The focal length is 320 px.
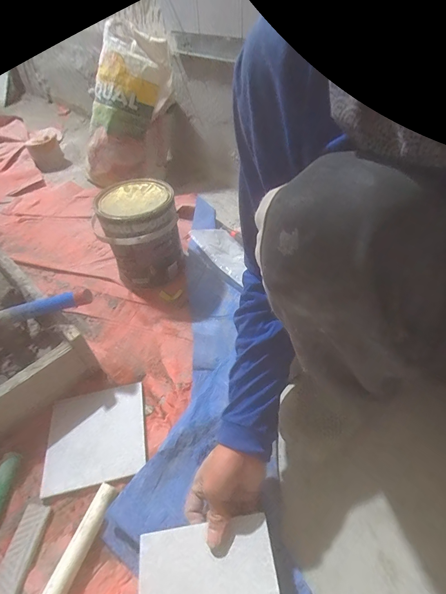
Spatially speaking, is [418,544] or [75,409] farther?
[75,409]

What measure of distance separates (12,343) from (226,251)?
18.70 inches

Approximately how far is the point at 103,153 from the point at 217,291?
56.1cm

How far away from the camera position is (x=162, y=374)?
0.585m

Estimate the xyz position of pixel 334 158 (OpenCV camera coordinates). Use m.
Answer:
(0.070, -0.087, 0.204)

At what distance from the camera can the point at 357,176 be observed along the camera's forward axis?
0.184m

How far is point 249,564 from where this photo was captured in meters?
0.352

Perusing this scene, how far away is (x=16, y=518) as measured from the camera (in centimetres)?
43.4

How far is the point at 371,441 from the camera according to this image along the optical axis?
0.465 metres

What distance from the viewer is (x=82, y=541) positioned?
398 mm

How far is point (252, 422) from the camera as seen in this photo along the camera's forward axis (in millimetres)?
387

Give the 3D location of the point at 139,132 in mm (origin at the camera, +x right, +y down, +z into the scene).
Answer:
(-238, -467, 915)

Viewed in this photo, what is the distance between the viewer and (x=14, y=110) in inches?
46.66

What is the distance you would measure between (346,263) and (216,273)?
22.96 inches

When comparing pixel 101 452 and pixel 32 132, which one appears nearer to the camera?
pixel 101 452

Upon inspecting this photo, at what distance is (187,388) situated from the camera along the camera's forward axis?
558 mm

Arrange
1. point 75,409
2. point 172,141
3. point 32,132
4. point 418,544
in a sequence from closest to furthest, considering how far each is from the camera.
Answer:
point 418,544
point 75,409
point 172,141
point 32,132

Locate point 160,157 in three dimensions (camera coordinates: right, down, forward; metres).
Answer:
(-0.191, -0.429, 0.990)

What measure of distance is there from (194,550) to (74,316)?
1.614 ft

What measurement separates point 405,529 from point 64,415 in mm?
514

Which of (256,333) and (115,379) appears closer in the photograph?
(256,333)

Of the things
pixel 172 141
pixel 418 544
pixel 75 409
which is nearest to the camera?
pixel 418 544

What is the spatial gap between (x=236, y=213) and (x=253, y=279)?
53.8 centimetres
